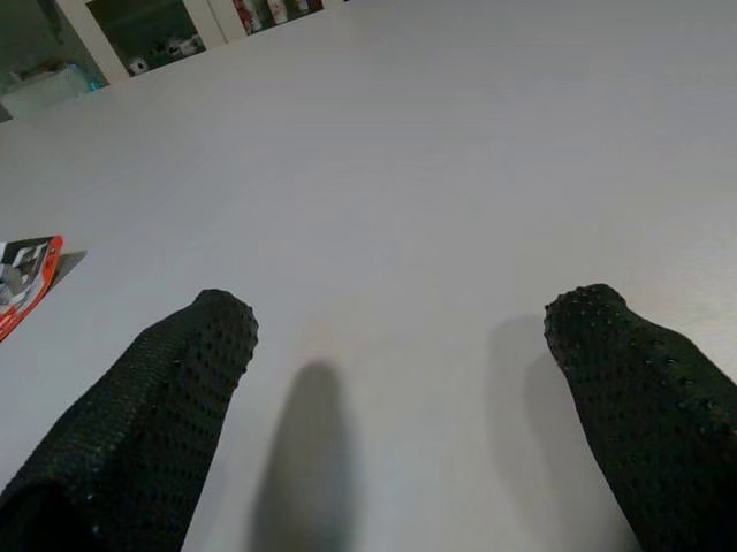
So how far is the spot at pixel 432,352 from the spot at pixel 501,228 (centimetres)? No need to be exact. 5 cm
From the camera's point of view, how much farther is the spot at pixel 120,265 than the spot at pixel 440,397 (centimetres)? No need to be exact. 11 cm
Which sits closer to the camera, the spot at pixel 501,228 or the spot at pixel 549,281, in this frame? the spot at pixel 549,281
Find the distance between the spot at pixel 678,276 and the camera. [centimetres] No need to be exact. 12 cm
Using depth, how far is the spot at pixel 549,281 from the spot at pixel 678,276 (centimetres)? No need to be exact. 3 cm
